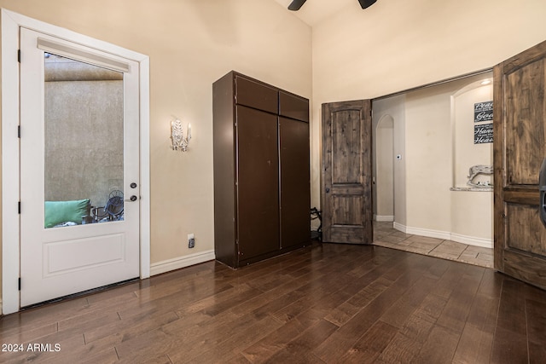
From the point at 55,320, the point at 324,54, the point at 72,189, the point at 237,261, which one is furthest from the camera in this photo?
the point at 324,54

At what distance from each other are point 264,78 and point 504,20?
10.0ft

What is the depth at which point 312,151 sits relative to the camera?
15.1 feet

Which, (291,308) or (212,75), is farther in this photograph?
(212,75)

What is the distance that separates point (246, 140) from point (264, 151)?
1.03 ft

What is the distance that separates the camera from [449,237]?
4191mm

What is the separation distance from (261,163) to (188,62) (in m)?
1.60

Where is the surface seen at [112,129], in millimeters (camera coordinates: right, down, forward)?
(-1724, -567, 2473)

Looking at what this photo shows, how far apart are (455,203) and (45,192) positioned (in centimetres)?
573

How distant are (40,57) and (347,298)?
3.57 m

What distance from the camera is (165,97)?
2.78 metres

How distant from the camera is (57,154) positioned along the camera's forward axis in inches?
86.3

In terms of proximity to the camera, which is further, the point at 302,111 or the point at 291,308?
the point at 302,111

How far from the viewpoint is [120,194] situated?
252cm

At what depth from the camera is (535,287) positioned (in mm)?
2289

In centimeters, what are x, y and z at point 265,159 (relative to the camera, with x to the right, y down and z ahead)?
(-10, -31, 318)

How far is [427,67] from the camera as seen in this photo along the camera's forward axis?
3.27 meters

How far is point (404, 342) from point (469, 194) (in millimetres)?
3546

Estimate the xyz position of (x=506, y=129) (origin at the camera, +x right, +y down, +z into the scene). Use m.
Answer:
(2.61, -0.59, 2.58)

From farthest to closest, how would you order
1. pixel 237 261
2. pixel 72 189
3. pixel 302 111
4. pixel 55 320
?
pixel 302 111
pixel 237 261
pixel 72 189
pixel 55 320

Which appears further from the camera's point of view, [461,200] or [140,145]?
[461,200]

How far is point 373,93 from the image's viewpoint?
382 cm

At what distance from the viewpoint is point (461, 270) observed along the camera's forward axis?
9.02ft
